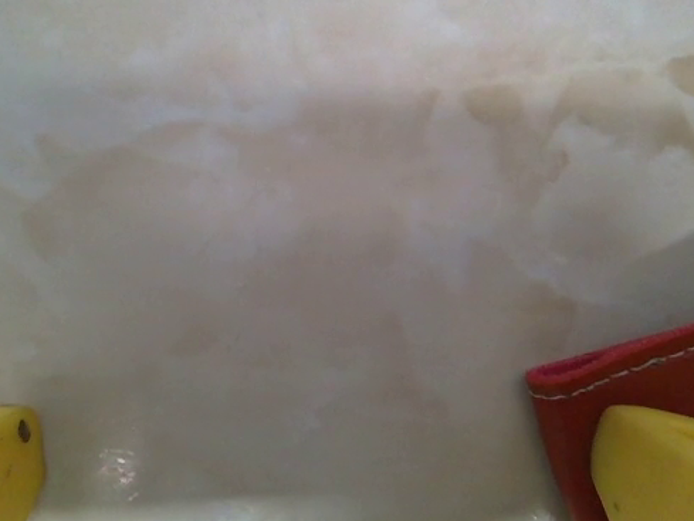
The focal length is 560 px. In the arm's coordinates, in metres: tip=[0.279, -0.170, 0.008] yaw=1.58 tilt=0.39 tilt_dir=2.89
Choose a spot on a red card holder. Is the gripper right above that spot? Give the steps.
Red card holder: at (679, 371)
Spot straight below the gripper: (317, 422)
Error right in the image: about 0.060 m
Error up in the image: about 0.010 m
Image right, in the arm's axes = (cos(yaw), sin(yaw)) = (cos(1.58), sin(1.58)) = (-0.009, 1.000)
Image up, in the arm's axes = (-sin(yaw), cos(yaw)) = (-1.000, -0.009)
Move = error right * image right + error up * image up = 0.060 * (-0.009, 1.000) + 0.010 * (-1.000, -0.009) = (-0.011, 0.060) m
Goal = tip + move = (0.279, -0.170) + (-0.011, 0.060) = (0.268, -0.110) m
Length of the move = sqrt((-0.011)^2 + 0.060^2) = 0.061 m
Lined up (within 0.02 m)? 0.061 >= 0.02, so no
